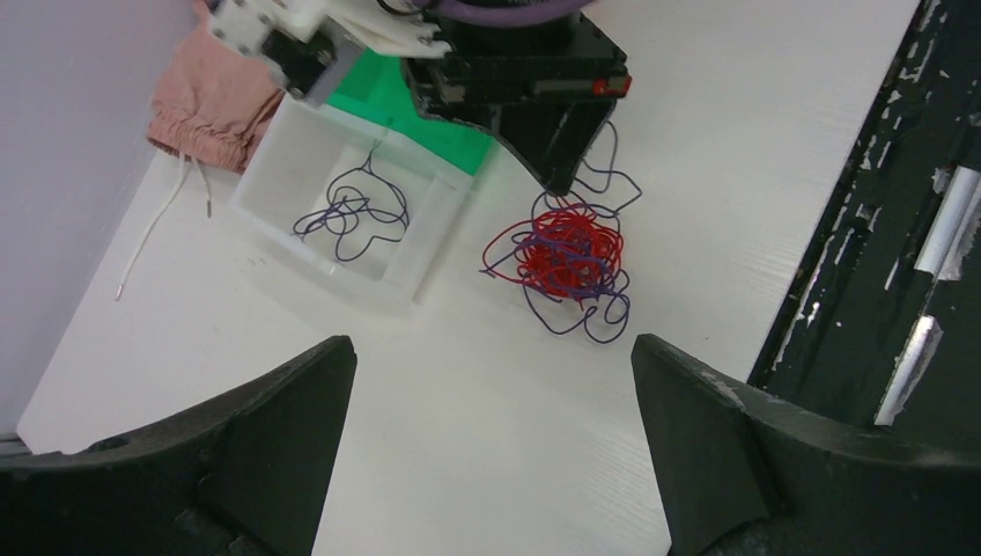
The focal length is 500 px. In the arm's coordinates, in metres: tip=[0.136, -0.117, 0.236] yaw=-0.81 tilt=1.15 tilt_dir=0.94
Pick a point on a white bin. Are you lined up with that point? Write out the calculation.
White bin: pixel (318, 141)
Spot straight below the gripper: (620, 373)
Gap right in the image: about -0.258 m
Gap up in the image: about 0.219 m
Image right, in the arm's axes = (cos(yaw), sin(yaw)) = (cos(-0.81), sin(-0.81)) = (0.689, -0.724)
Image up, in the arm's axes = (-sin(yaw), cos(yaw)) = (0.724, 0.689)
Move = gap right * image right + gap up * image up = -0.258 * (0.689, -0.724) + 0.219 * (0.724, 0.689) = (-0.019, 0.338) m
Target = tip + move = (0.136, -0.117) + (-0.019, 0.338) = (0.117, 0.221) m
Distance to move = sqrt((-0.019)^2 + 0.338^2) = 0.339 m
Lined up (within 0.02 m)? 0.339 >= 0.02, so no
